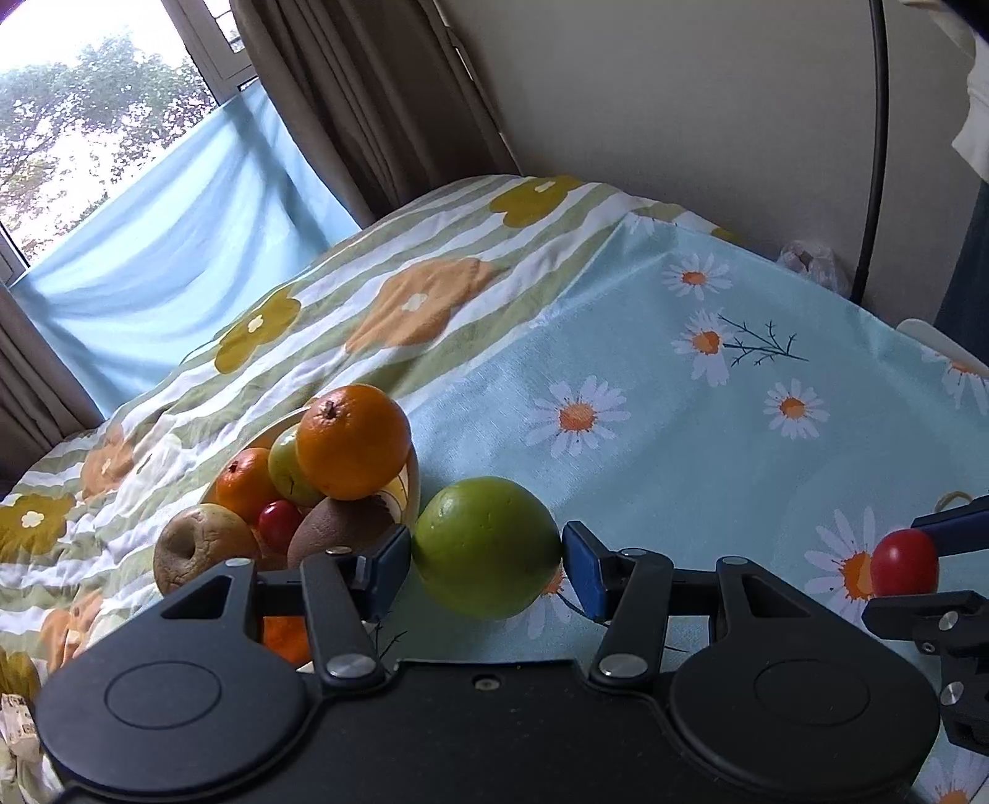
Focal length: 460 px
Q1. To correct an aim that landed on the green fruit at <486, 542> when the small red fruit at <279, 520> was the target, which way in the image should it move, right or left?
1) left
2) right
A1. 1

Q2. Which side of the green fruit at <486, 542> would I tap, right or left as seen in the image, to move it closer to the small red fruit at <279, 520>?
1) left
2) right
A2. 2

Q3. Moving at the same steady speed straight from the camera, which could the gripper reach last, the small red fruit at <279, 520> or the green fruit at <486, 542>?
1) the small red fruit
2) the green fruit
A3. 1

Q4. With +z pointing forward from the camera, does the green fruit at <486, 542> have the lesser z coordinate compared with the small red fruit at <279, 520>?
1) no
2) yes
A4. 2

